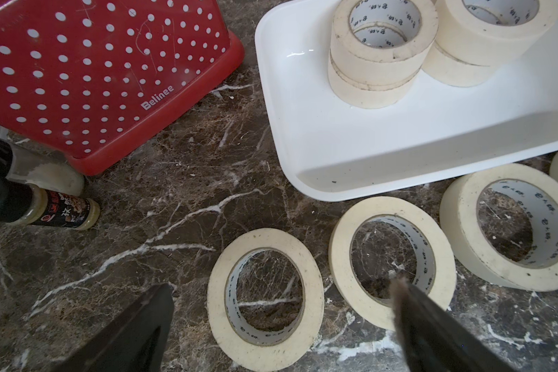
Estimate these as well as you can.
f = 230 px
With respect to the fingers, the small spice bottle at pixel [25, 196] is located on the left.
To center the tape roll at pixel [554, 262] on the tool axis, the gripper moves 25.0 cm right and 8.5 cm down.
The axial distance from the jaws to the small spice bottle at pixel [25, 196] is 12.9 cm.
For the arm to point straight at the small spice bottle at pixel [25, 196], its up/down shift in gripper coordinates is 4.2 cm down.
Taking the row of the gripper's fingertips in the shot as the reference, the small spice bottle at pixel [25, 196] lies above it.
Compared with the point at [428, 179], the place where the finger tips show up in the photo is lower.
